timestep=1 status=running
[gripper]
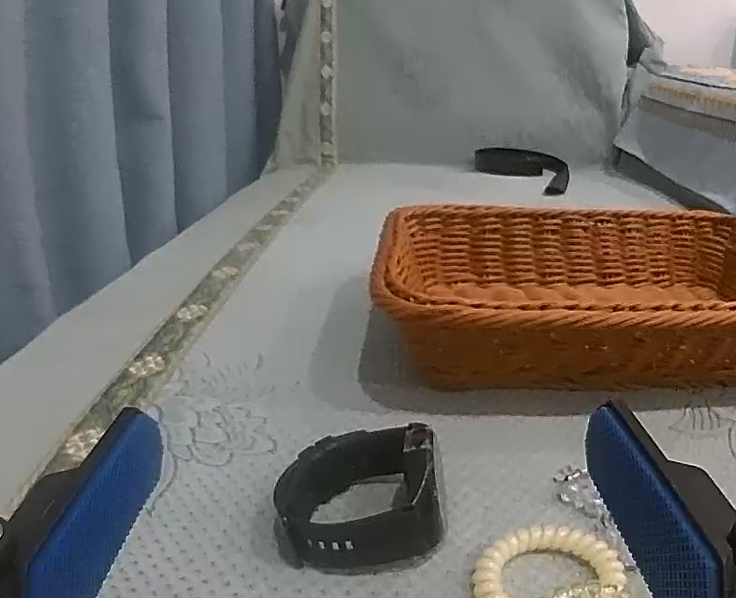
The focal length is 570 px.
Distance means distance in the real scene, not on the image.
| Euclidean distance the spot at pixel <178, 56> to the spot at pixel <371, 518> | 80.1 cm |
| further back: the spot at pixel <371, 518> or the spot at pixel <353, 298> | The spot at pixel <353, 298> |
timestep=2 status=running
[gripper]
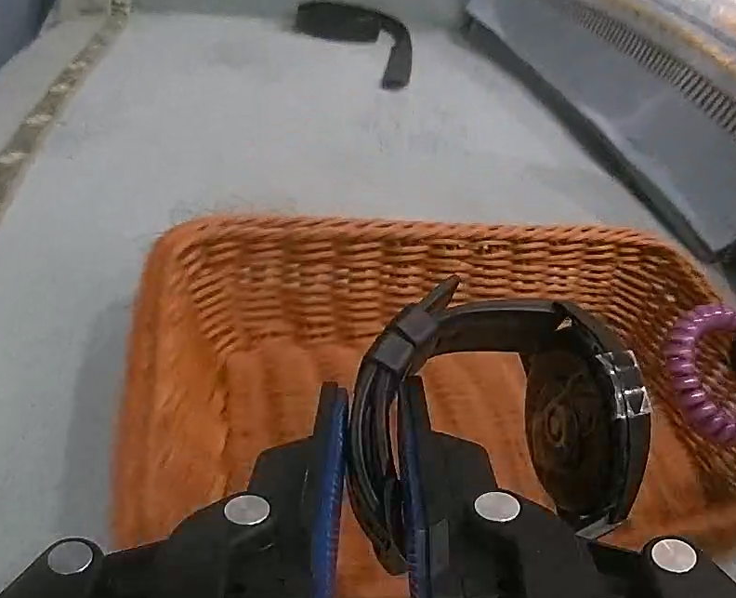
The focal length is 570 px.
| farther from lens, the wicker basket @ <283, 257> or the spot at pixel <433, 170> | The spot at pixel <433, 170> |
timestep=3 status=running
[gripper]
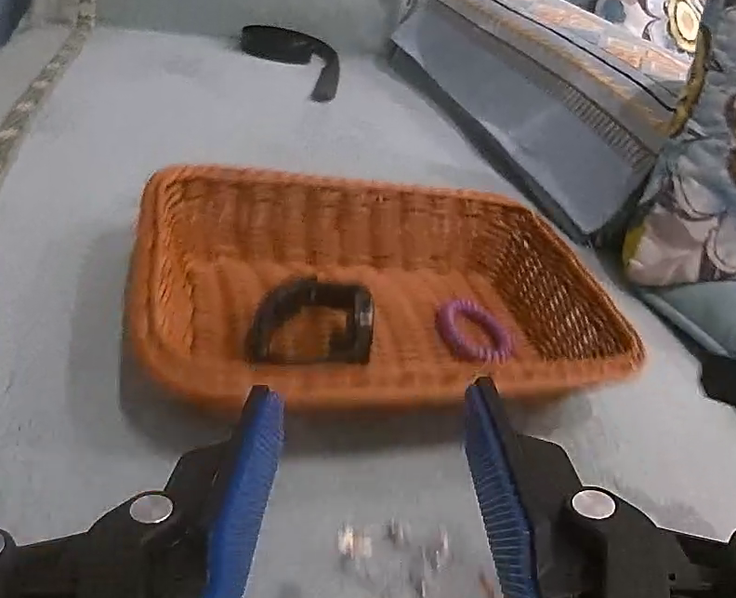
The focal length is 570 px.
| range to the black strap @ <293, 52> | 94.1 cm |
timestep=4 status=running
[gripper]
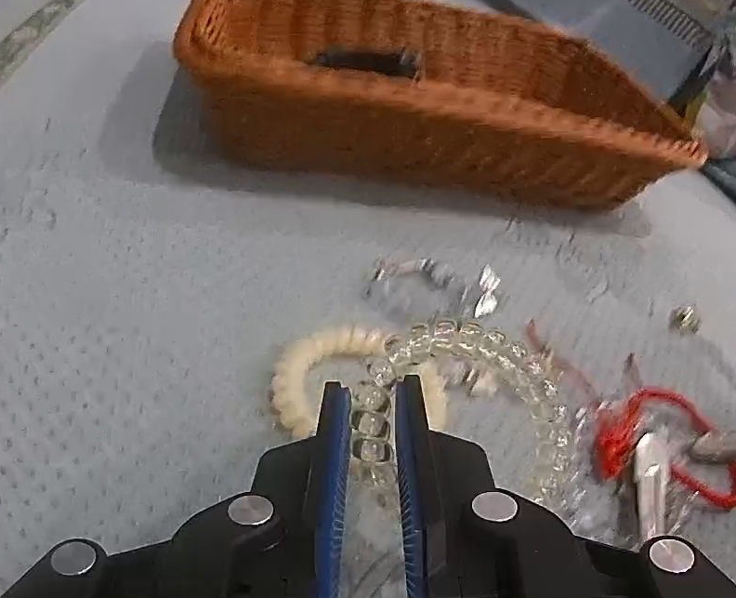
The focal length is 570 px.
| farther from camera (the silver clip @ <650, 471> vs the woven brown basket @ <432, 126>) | The woven brown basket |
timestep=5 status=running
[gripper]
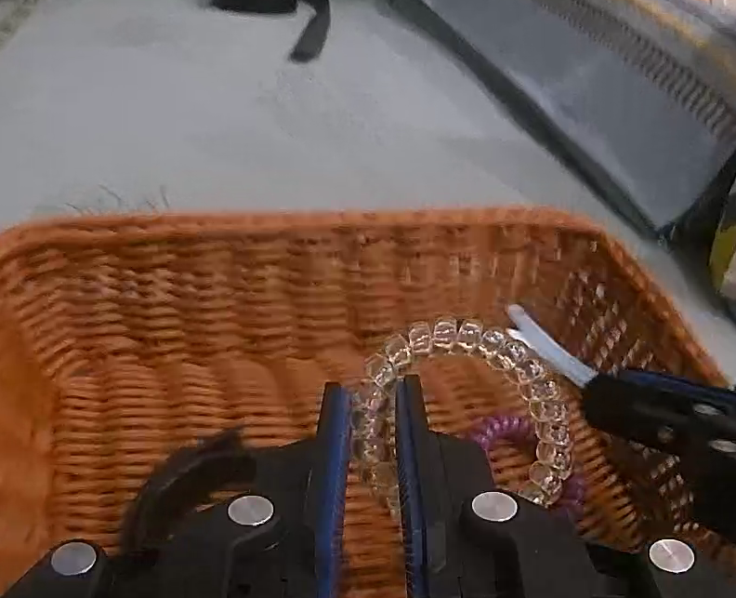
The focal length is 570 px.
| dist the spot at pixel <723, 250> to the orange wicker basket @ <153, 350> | 38.1 cm |
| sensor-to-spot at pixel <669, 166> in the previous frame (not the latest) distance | 27.0 cm |
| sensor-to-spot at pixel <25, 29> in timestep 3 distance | 82.9 cm |
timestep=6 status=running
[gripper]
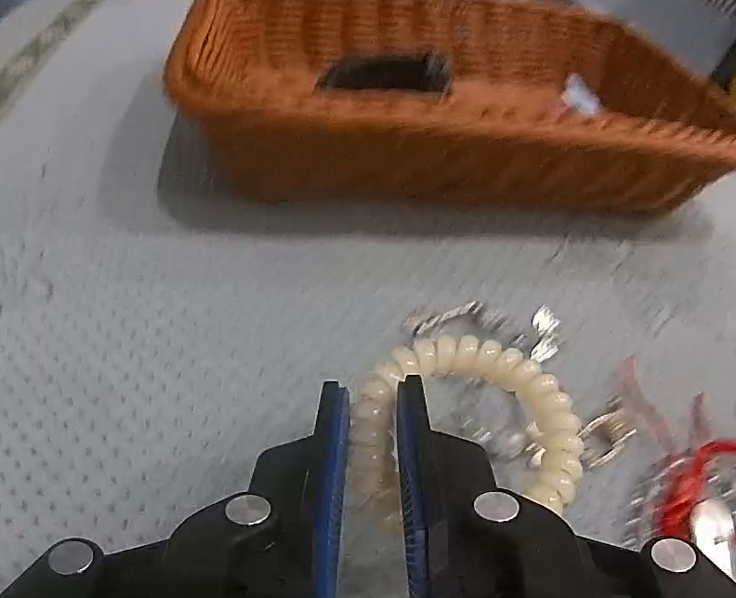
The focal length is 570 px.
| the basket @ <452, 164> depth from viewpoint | 22.4 cm |
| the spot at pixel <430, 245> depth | 23.5 cm |
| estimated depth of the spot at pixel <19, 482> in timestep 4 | 13.0 cm |
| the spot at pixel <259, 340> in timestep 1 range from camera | 37.5 cm |
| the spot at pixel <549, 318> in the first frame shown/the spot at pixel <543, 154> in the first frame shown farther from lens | The spot at pixel <543, 154> in the first frame shown |
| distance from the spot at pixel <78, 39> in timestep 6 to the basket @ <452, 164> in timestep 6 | 35.2 cm |
